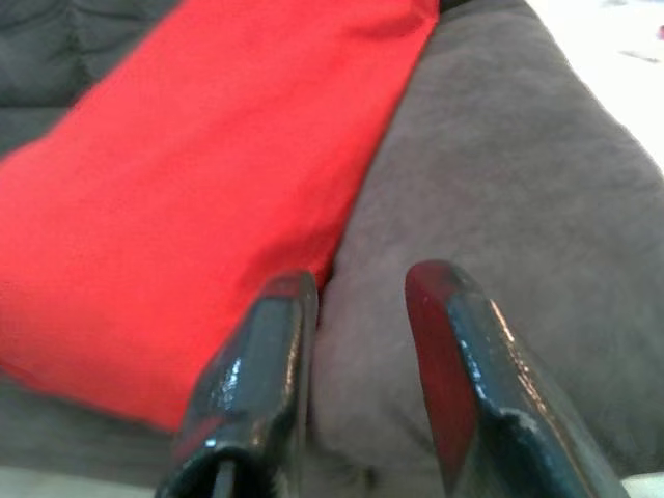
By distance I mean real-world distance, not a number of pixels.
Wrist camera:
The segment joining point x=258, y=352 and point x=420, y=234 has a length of 247 mm.
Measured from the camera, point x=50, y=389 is 305 mm away.
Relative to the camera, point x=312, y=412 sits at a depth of 295 mm.
